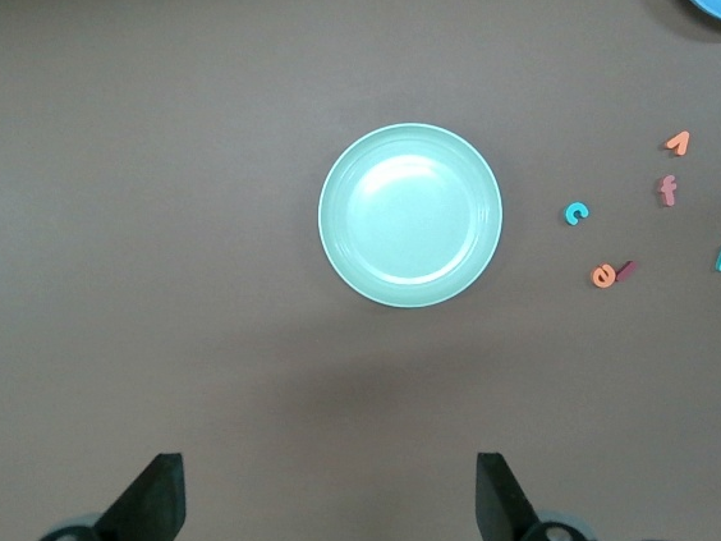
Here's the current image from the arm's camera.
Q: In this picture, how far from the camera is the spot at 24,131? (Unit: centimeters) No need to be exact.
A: approx. 55 cm
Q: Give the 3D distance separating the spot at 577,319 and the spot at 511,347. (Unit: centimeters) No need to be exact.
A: approx. 8 cm
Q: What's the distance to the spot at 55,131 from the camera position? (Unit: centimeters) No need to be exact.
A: approx. 55 cm
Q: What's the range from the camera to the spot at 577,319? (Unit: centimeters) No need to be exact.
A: approx. 57 cm
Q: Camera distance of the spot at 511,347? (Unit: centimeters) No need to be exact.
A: approx. 57 cm
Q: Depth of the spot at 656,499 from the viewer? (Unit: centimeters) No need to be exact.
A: approx. 59 cm
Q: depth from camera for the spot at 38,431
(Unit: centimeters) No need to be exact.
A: approx. 59 cm
